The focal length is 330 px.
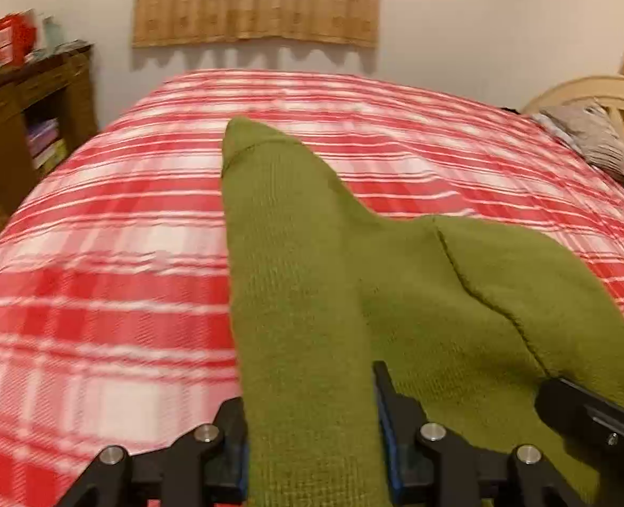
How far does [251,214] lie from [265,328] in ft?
0.19

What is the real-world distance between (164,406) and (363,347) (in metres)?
0.14

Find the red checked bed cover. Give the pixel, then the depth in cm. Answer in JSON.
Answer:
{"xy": [77, 298], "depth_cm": 21.2}

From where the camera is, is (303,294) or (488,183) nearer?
(303,294)

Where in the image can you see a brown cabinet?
(3, 138)

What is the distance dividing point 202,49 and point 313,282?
217.2 cm

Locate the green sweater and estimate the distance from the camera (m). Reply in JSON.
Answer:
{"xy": [306, 298], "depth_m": 0.102}

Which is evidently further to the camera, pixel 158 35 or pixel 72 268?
pixel 158 35

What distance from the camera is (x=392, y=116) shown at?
0.72 meters

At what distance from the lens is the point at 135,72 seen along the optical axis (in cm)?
167.5

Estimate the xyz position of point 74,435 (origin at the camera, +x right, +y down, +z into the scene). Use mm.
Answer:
(-146, 104, 133)

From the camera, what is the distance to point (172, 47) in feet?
5.35

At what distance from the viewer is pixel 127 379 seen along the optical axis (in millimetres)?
169

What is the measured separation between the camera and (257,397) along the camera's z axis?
8.1 centimetres

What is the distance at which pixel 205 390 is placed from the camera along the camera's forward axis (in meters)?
0.17

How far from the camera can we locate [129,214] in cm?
30.5

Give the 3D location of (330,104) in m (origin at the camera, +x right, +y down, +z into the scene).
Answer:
(0.042, -0.363, 0.727)

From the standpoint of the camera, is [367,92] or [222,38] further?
[222,38]

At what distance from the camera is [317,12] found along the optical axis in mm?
1574

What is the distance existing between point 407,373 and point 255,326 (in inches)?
2.59
